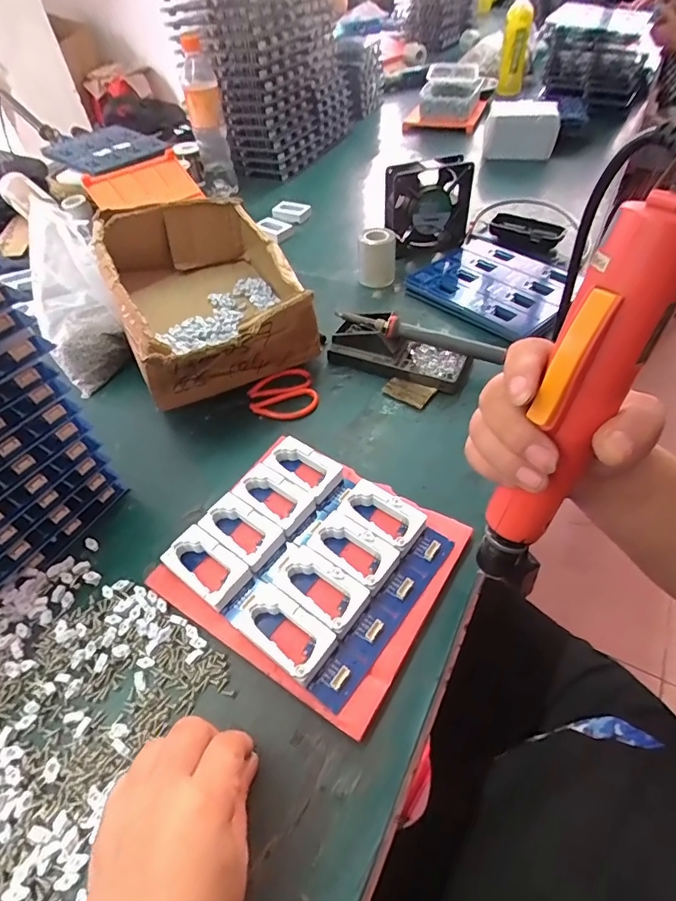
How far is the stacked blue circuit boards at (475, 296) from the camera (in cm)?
64.7
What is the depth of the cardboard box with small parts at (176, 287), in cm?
57.9
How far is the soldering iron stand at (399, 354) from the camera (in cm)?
55.2
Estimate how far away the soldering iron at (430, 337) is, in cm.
54.5
